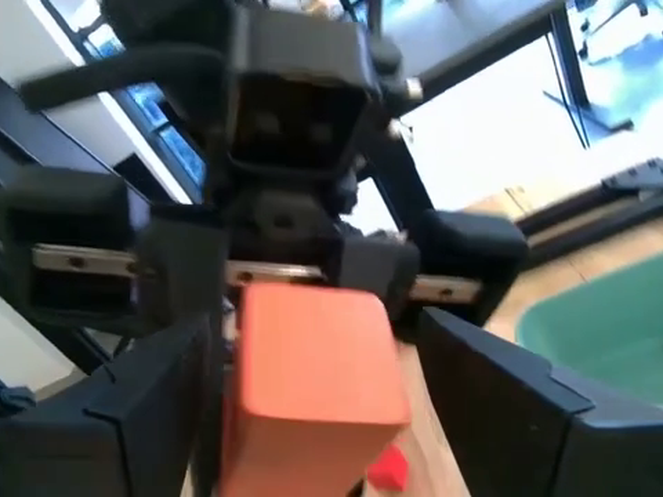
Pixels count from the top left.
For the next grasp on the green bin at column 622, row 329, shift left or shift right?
Right
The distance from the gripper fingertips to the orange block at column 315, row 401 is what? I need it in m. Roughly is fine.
About 0.02 metres
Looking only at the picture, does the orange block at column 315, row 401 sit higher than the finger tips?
No
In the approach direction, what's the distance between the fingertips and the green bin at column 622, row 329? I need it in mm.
About 235 millimetres
